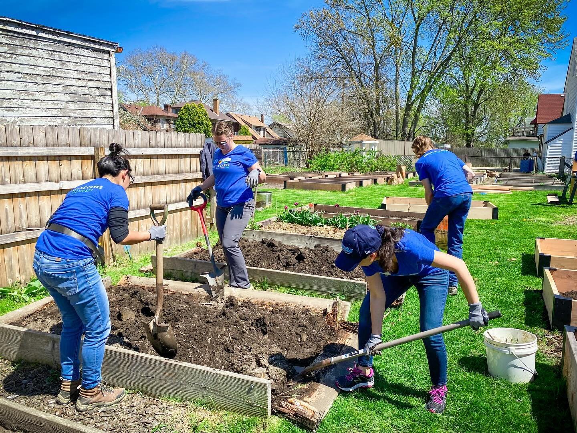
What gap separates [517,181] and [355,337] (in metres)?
18.6

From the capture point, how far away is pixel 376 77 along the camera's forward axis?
3647cm

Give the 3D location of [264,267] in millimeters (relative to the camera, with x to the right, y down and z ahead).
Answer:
(-338, 712, 5938)

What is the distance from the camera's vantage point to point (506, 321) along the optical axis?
4.42m

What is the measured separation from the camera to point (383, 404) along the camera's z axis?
313cm

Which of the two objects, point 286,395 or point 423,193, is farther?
point 423,193

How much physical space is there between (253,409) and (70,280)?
1.51m

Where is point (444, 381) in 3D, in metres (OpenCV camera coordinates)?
(1.12, 1.19, 3.07)

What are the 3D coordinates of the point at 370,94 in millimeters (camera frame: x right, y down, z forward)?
(7047, -10407, 36438)

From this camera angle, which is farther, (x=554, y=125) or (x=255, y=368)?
(x=554, y=125)

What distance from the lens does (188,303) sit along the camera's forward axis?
4.49 meters

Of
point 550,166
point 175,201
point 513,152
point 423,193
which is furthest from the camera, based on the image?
point 513,152

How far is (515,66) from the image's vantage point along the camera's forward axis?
3412cm

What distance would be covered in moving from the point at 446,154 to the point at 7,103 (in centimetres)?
913

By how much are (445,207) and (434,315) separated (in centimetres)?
222

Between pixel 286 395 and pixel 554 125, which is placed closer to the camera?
pixel 286 395

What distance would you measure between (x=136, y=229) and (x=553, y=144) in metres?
27.9

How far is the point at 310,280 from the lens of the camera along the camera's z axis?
5227mm

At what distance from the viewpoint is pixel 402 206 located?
34.4ft

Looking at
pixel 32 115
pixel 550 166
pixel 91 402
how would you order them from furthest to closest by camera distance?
pixel 550 166
pixel 32 115
pixel 91 402

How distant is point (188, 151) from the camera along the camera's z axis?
8078 millimetres

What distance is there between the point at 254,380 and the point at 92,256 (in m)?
1.42

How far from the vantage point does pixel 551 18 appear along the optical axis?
109ft
